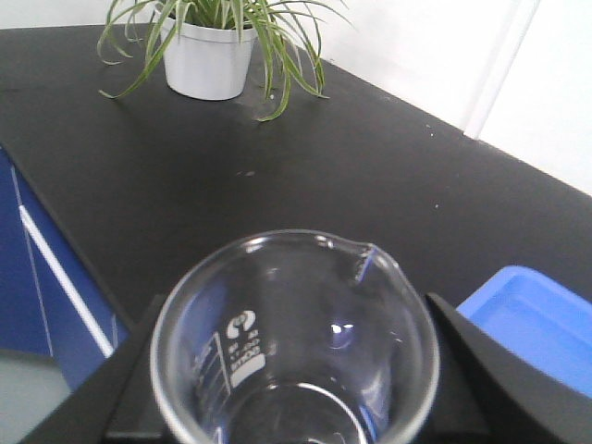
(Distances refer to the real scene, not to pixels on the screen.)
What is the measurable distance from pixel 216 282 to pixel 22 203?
0.860 metres

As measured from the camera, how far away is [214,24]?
2.537ft

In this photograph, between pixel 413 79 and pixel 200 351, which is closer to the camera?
pixel 200 351

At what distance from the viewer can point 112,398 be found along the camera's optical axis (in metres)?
0.078

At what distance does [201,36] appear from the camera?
75.3 cm

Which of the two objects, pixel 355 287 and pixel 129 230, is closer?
pixel 355 287

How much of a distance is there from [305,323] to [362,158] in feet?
2.187

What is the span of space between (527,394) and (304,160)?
2.153 ft

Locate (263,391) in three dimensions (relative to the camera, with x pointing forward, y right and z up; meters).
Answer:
(0.117, -0.008, -0.047)

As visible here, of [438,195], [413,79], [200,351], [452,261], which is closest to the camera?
[200,351]

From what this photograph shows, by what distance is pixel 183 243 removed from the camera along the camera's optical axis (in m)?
0.516

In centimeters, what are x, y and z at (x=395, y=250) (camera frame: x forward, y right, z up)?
(57.0, 12.2, -5.5)

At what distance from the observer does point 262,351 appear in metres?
0.113

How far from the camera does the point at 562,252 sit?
2.098 feet

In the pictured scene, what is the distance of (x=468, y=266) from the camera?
0.570 m

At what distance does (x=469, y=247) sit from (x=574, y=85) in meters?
0.394

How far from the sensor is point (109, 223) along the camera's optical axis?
0.526m
